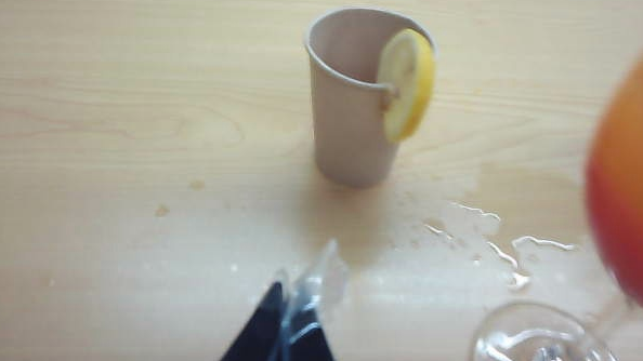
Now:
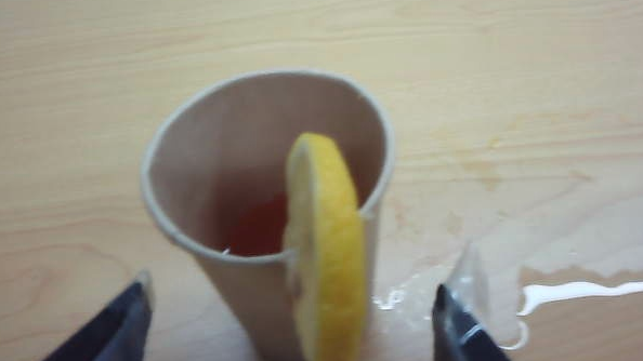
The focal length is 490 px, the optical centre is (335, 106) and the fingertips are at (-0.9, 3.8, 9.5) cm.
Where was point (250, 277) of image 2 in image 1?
[357, 99]
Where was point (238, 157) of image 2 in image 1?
[334, 56]
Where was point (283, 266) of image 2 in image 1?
[384, 89]
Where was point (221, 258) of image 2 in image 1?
[346, 79]
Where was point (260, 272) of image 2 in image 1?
[365, 95]
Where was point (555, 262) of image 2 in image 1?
[504, 158]
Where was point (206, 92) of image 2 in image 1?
[330, 12]
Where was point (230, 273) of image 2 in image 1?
[343, 97]
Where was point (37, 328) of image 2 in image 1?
[182, 146]
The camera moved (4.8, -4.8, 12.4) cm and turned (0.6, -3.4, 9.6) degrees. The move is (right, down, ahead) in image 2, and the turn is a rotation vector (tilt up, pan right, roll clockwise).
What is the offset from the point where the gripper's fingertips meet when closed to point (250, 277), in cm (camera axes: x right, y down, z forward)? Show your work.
Match in image 1: (357, 99)
Lens distortion: small
Without the rotation = (357, 99) rotated by (-0.6, 3.4, -9.6) degrees = (385, 98)
Parallax in y = 98 − 277 = -179 px
Pixels from centre = 98 − 106 = -8 px
Depth = (focal length × move down − pixels from centre × move ahead) ÷ parallax = (490 × (-4.8) − (-8) × 12.4) ÷ (-179) = (-2352 − (-99.2)) ÷ (-179) = -2252.8 ÷ (-179) = 12.6 cm
Right of the camera = (x − centre x) × depth ÷ focal length = (250 − 335) × 12.6 ÷ 490 = -2.2 cm
Down from the camera = (y − centre y) × depth ÷ focal length = (277 − 106) × 12.6 ÷ 490 = 4.4 cm
From the fingertips = (right, down, depth) − fingertips = (-2.2, 4.4, 12.6) − (-0.9, 3.8, 9.5) = (-1.3, 0.6, 3.1) cm
If I closed now, would that point be between the fingertips? no
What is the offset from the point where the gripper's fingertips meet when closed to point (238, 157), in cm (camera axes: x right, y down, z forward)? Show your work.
Match in image 1: (334, 56)
Lens distortion: small
Without the rotation = (334, 56) rotated by (-0.6, 3.4, -9.6) degrees = (355, 60)
Parallax in x = 355 − 238 = 117 px
Pixels from centre = 355 − 335 = 20 px
Depth = (focal length × move right − pixels from centre × move ahead) ÷ parallax = (490 × 4.8 − 20 × 12.4) ÷ 117 = (2352 − 248) ÷ 117 = 2104 ÷ 117 = 18.0 cm
Right of the camera = (x − centre x) × depth ÷ focal length = (238 − 335) × 18.0 ÷ 490 = -3.6 cm
Down from the camera = (y − centre y) × depth ÷ focal length = (157 − 106) × 18.0 ÷ 490 = 1.9 cm
From the fingertips = (right, down, depth) − fingertips = (-3.6, 1.9, 18.0) − (-0.9, 3.8, 9.5) = (-2.7, -1.9, 8.5) cm
If I closed now, would that point be between the fingertips? no
